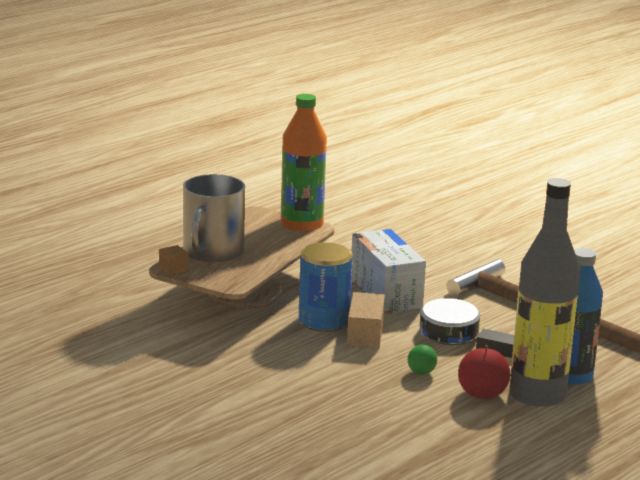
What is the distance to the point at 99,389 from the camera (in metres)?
2.079

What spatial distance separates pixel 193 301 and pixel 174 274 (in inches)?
4.04

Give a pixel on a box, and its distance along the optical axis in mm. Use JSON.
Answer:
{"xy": [388, 269], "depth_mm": 2283}

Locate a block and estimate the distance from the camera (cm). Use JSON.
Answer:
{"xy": [173, 260], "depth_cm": 222.8}

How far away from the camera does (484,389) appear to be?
2059 mm

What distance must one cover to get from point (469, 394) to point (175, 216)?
732 millimetres

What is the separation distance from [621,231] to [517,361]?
62.8 centimetres

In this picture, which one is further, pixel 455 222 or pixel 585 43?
pixel 585 43

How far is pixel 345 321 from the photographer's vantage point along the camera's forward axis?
2.261 m

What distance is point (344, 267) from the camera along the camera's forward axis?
2220mm

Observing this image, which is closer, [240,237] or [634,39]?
[240,237]

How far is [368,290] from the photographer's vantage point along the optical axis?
235.3 centimetres

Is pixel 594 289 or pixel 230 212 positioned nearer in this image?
pixel 594 289

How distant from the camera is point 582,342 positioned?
2110mm

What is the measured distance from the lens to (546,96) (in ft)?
10.726

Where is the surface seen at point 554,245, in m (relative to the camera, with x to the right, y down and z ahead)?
(0.296, 0.007, 2.002)

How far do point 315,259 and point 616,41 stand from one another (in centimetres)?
167.4

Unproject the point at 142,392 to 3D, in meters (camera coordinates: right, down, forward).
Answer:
(-0.232, 0.200, 2.075)

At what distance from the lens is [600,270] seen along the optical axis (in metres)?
2.480
